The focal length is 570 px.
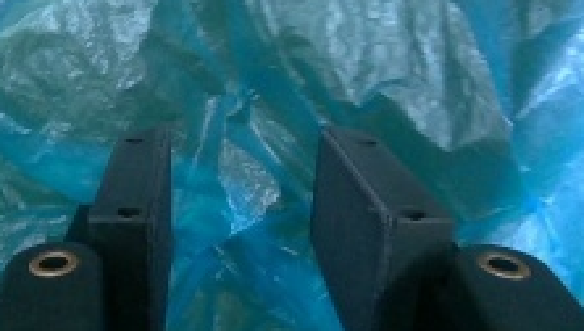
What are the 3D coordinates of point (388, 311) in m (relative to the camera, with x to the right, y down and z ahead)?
(0.013, 0.020, 0.082)

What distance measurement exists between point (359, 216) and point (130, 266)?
0.112ft

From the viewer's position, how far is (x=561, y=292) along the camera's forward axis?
2.83 inches

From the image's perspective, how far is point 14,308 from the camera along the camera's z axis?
0.059 metres

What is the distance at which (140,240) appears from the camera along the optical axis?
72mm

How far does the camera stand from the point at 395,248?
0.078 meters

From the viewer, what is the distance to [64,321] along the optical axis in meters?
0.058

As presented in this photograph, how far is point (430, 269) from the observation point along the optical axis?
0.080 m

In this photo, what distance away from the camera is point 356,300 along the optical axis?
0.286 feet

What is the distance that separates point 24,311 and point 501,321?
0.051 meters

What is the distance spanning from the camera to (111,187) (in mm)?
79

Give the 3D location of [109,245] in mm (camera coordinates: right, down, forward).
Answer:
(-24, 11, 72)

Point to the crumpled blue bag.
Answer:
(369, 9)
